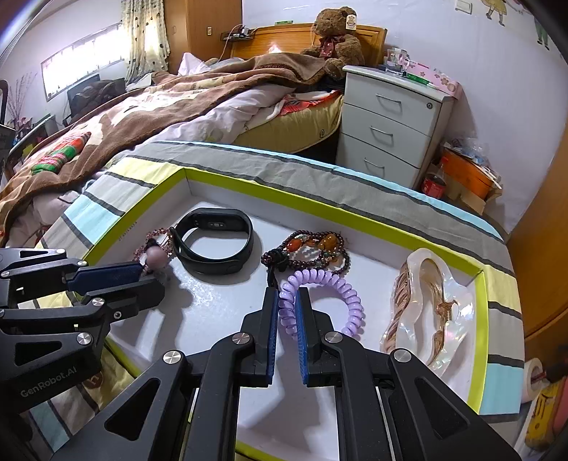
depth from camera for the point at (x=361, y=206)
Round it.
20 cm

Please determine how far apart the point at (x=246, y=109) and the point at (x=136, y=126) are. Round it.
35 cm

Distance of the point at (x=423, y=78) from the lens? Round it.
67 cm

What's the camera depth reading for the point at (x=246, y=109)? Round it.
60 cm

